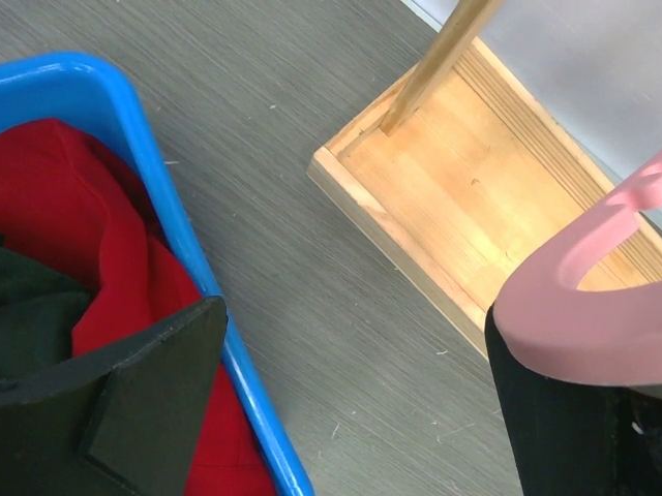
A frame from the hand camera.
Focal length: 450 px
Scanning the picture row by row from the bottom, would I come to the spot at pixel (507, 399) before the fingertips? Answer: yes
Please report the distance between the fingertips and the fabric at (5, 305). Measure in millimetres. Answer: 246 mm
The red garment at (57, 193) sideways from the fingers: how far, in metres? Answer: 0.210 m to the left
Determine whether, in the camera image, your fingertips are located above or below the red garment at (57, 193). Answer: below
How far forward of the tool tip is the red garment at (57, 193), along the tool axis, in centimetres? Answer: 15.1 cm
